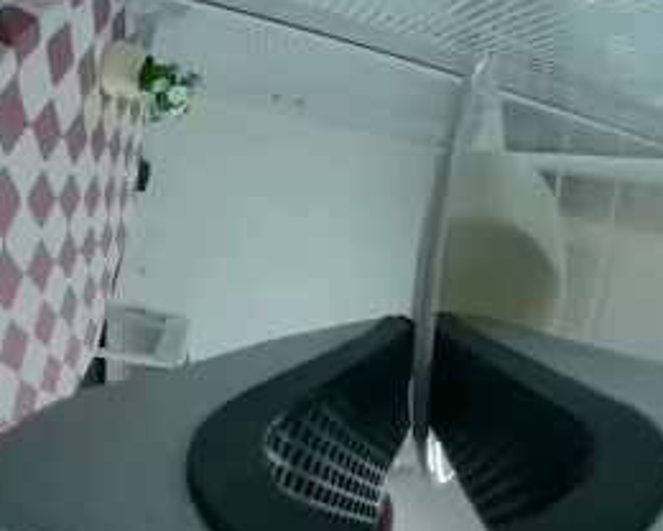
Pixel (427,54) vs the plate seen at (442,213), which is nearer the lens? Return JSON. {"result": "plate seen at (442,213)"}
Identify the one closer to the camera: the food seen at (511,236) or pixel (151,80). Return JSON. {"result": "food seen at (511,236)"}
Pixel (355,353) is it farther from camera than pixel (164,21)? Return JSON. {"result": false}
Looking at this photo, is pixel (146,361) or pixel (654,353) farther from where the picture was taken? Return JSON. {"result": "pixel (146,361)"}
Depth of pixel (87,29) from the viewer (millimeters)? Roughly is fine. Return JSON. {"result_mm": 521}
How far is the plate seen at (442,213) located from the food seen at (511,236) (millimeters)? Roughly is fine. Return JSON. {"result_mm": 28}
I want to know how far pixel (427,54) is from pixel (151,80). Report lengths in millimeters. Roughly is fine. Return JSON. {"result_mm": 521}
